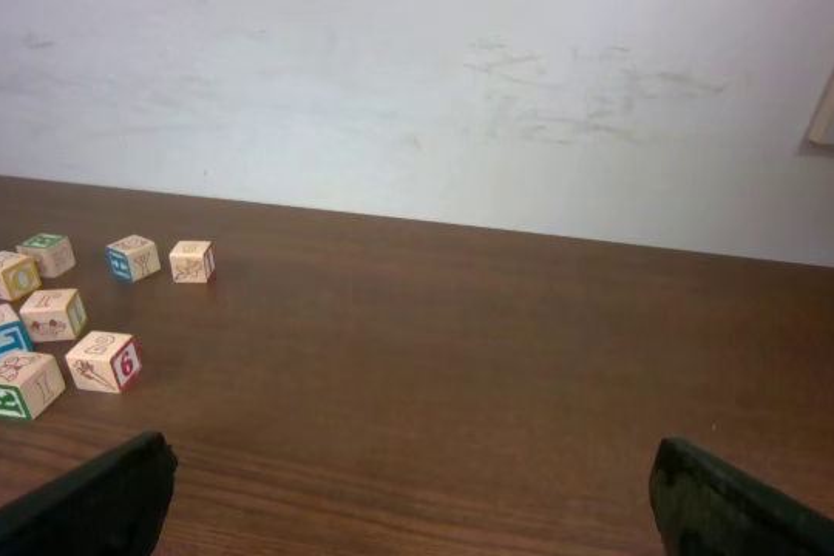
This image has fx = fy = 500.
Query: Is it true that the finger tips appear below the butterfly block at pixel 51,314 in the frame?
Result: yes
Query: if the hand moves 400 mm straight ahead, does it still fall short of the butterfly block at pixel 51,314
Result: no
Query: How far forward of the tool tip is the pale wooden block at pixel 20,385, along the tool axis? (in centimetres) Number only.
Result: 17
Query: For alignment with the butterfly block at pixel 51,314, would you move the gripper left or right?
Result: left
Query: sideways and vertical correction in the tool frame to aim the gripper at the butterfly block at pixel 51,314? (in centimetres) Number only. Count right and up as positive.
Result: [-27, -11]
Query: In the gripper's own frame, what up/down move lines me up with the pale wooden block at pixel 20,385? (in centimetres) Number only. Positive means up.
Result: -11
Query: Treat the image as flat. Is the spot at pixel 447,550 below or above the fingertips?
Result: below
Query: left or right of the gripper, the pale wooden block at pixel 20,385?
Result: left
